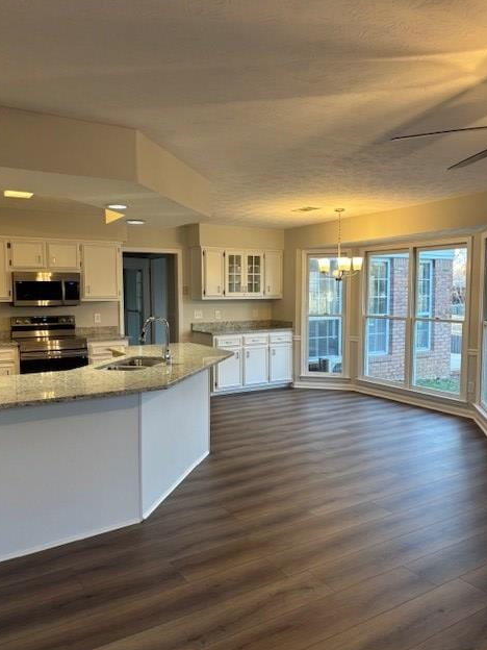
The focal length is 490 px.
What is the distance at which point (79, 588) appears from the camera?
8.20 feet

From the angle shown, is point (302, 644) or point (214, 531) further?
point (214, 531)

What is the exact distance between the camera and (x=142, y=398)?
3239 mm

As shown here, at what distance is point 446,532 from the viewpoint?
10.00ft

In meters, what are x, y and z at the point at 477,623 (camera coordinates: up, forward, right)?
(-1.34, 2.22, 1.05)

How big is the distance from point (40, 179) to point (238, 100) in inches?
53.2

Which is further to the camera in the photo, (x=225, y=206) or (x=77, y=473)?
(x=225, y=206)

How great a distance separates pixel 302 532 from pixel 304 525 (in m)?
0.10

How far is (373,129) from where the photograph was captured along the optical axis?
10.4ft

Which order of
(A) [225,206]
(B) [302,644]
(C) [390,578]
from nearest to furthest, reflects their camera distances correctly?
(B) [302,644]
(C) [390,578]
(A) [225,206]

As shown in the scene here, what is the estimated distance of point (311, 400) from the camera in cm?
667

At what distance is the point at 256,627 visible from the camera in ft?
7.22

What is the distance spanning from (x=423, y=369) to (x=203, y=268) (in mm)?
3289

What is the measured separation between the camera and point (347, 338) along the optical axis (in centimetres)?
747

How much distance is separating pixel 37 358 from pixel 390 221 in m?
4.49

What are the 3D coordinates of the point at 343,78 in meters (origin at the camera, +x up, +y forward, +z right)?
(1.20, 2.42, 0.49)

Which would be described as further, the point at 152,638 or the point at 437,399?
the point at 437,399

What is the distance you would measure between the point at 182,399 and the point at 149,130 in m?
2.00

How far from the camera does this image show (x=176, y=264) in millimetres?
7271

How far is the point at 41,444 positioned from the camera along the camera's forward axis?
2880mm

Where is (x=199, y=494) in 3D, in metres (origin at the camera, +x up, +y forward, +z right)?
(-1.25, 3.64, -0.33)

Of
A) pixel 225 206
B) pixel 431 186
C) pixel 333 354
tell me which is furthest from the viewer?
pixel 333 354

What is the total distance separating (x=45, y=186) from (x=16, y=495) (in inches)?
76.6
